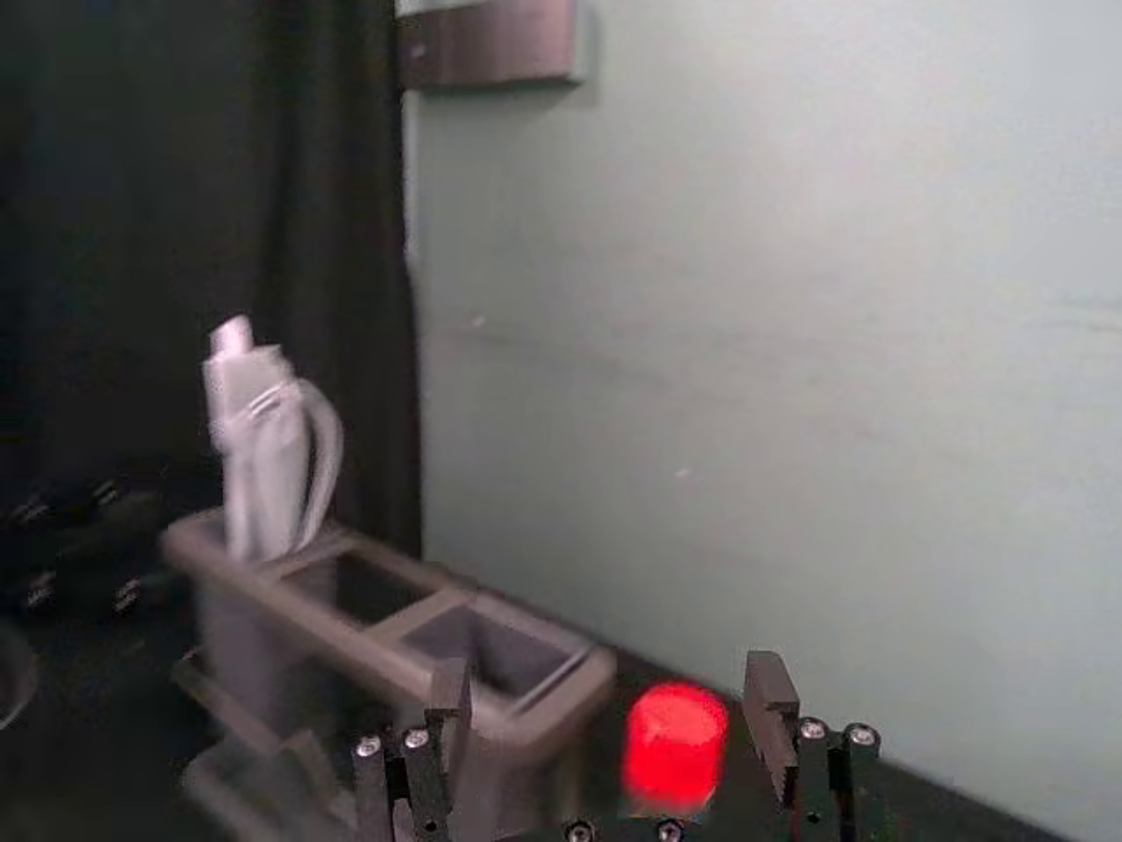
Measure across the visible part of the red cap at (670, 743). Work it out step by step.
Real size: about 2.9 cm
Edge pixels: (629, 736), (722, 753)
Apparent size = sqrt((722 - 629)^2 + (753 - 736)^2) = 95 px
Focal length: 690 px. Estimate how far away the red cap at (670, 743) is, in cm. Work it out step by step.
Distance from the camera = focal length * real size / apparent size = 690 * 2.9 / 95 = 21.1 cm
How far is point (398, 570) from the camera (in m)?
0.326
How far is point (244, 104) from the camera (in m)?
0.805
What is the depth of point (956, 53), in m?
0.581
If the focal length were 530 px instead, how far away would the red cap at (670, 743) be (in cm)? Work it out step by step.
Distance from the camera = focal length * real size / apparent size = 530 * 2.9 / 95 = 16.2 cm
